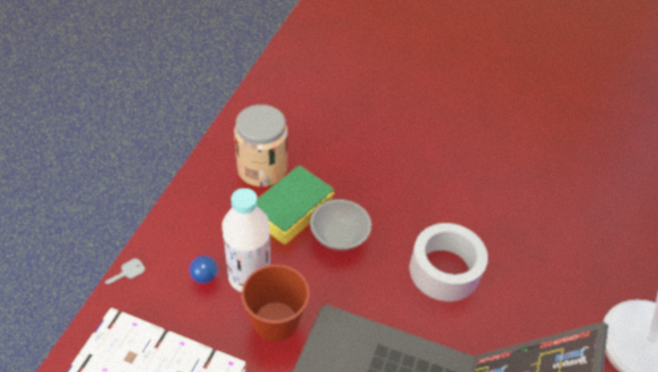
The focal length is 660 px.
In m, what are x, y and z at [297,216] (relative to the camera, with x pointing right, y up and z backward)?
(-0.048, -0.045, -0.982)

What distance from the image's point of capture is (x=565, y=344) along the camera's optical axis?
29.62 inches

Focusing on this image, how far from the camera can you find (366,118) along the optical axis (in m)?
1.177

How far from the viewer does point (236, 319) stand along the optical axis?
90.6 centimetres

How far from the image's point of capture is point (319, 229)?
100.1 centimetres

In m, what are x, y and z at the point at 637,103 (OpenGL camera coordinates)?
(0.570, 0.151, -1.242)

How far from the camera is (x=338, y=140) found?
113.8 centimetres

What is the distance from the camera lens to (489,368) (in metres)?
0.835

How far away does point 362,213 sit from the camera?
1006 millimetres

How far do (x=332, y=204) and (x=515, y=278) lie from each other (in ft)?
0.962

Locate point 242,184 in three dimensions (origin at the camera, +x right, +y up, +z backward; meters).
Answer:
(-0.138, 0.002, -1.063)

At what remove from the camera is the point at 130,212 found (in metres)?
2.112

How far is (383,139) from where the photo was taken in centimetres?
114.6
